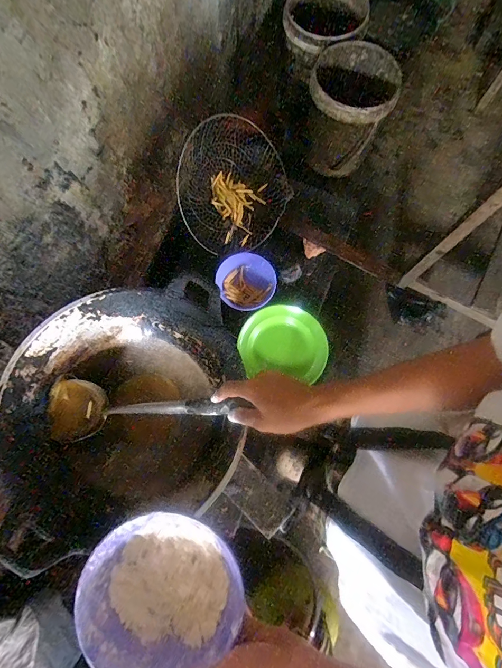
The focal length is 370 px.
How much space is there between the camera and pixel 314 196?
1.062 meters

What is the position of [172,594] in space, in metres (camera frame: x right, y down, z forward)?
(-0.078, 0.258, 0.364)

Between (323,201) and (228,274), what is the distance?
0.366 m

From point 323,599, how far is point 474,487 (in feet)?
3.687

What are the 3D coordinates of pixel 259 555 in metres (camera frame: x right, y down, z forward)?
(0.028, 0.706, 1.170)

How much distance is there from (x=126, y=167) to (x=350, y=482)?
3.618ft

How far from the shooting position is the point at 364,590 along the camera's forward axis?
1.650 feet

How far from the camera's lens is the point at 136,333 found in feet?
2.471

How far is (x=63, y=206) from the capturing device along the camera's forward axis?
904 mm

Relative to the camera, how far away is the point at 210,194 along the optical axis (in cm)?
99.5

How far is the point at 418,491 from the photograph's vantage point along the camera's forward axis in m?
0.390

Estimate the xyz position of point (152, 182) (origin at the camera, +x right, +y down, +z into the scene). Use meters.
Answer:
(-0.358, -0.556, 1.344)

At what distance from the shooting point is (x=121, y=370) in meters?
0.767

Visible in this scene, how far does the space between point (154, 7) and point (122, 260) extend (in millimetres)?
725

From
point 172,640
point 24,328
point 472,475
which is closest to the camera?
point 472,475

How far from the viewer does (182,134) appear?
1430 millimetres

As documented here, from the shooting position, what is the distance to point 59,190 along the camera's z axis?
875 millimetres

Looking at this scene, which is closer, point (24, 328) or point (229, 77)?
point (24, 328)

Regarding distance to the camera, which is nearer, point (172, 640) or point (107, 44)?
point (172, 640)

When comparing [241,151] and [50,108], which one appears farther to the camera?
[241,151]

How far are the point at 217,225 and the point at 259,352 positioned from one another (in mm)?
373

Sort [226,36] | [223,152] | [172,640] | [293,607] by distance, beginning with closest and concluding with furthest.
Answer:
[172,640] → [223,152] → [293,607] → [226,36]

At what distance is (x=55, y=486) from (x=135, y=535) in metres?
0.372
